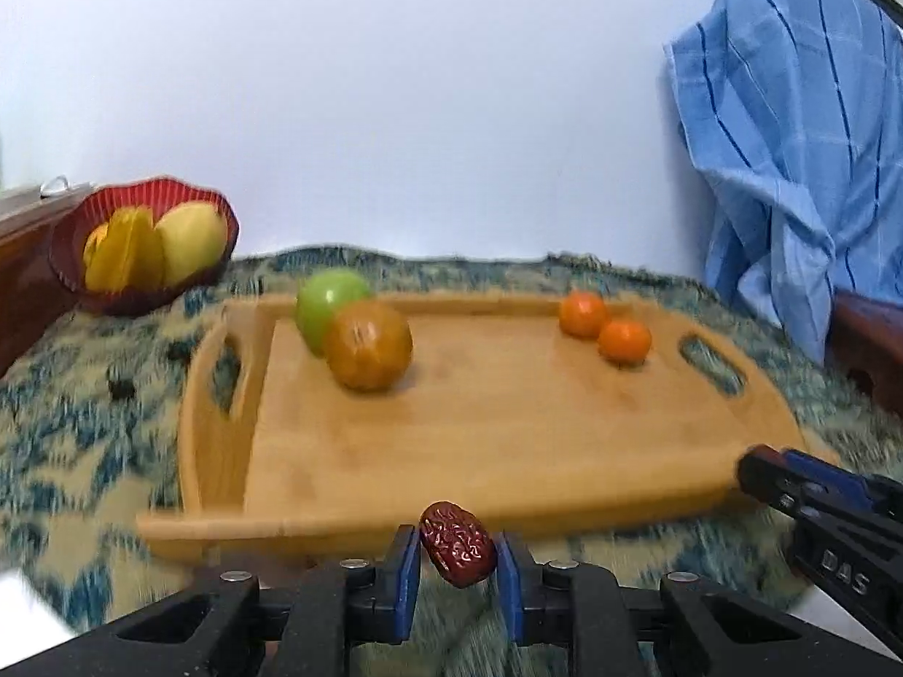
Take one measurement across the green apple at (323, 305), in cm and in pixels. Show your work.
Actual size: about 5.5 cm
Edges: (301, 334), (352, 270)
Size in the image = sqrt((352 - 301)^2 + (334 - 270)^2) = 82 px
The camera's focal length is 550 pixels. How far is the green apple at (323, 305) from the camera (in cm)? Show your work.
Distance = focal length * actual size / size in the image = 550 * 5.5 / 82 = 36.9 cm
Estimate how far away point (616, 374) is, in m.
0.387
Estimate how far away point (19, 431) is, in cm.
28.4
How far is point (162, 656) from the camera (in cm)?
6.2
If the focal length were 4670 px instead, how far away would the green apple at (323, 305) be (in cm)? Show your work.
Distance = focal length * actual size / size in the image = 4670 * 5.5 / 82 = 313.2 cm
